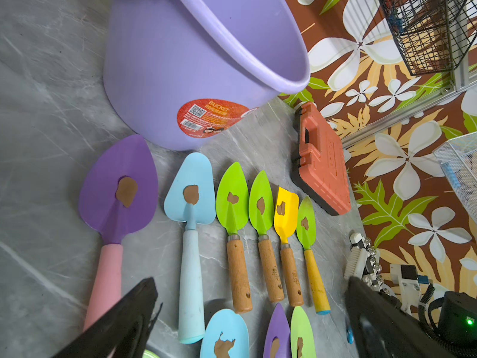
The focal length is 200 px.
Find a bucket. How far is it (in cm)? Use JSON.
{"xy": [200, 60], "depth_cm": 14.8}
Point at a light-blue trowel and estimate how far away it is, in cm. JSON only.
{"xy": [190, 199], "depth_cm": 26.8}
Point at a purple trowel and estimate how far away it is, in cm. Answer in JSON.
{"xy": [277, 341], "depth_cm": 28.0}
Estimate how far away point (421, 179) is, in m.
0.664
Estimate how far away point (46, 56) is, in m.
0.212
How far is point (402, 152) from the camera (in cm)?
72.5
